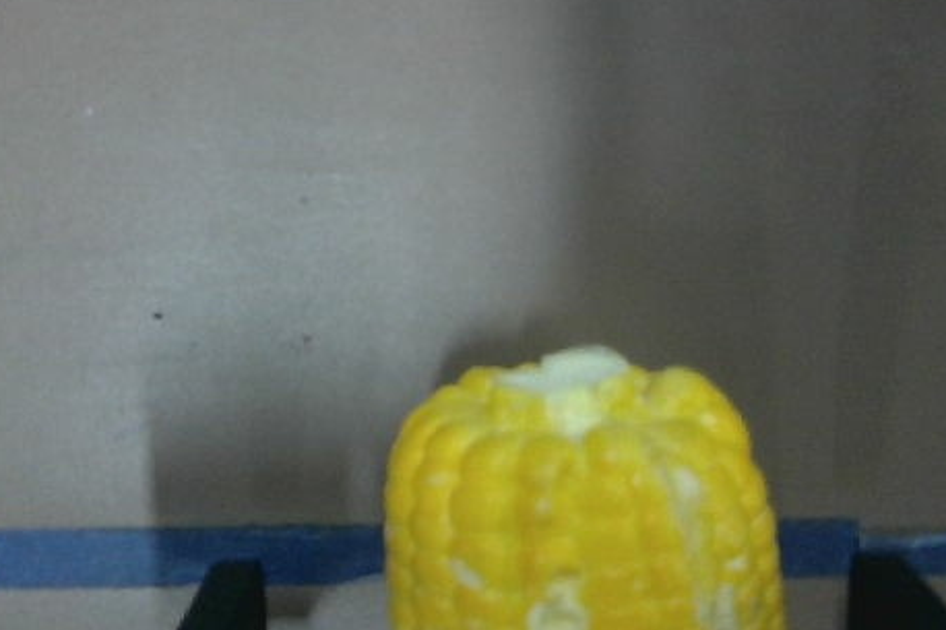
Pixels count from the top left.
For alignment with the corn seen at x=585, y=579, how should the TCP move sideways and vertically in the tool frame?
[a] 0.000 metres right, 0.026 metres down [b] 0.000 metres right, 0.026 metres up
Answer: [b] 0.000 metres right, 0.026 metres up
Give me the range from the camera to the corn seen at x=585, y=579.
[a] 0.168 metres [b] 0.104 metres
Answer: [b] 0.104 metres
